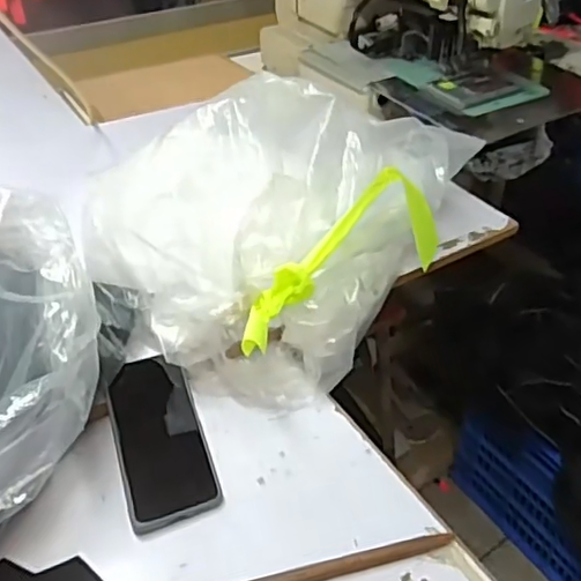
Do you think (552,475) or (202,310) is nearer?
(202,310)

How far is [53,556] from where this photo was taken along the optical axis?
1.836ft

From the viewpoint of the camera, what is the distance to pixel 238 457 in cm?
62.6

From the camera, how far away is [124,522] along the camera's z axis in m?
0.581

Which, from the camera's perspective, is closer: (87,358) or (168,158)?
(87,358)

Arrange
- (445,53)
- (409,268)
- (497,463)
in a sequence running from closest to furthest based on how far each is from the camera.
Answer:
(409,268) → (445,53) → (497,463)

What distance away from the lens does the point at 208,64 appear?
1.394 meters

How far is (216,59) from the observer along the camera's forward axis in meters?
1.410

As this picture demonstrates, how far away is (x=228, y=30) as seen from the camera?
57.09 inches

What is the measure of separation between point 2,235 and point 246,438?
300 millimetres

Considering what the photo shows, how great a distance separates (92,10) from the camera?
2270mm

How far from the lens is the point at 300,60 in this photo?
47.63 inches

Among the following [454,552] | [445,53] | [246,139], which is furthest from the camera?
[445,53]

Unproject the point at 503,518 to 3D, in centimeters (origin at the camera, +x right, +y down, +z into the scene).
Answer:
(42.5, 44.5, 135.3)

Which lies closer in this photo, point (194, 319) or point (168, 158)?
point (194, 319)

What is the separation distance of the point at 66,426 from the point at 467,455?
102.8 cm

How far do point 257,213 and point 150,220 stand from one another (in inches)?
4.96

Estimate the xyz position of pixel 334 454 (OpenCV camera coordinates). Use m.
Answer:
(0.041, 0.150, 0.629)

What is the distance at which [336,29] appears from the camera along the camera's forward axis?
122.8 cm

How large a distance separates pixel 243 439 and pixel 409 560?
0.601 ft

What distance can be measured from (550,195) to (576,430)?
2.603 feet

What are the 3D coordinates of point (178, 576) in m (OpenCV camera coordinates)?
(-0.089, 0.225, 0.554)

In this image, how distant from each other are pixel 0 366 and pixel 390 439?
90.4 cm
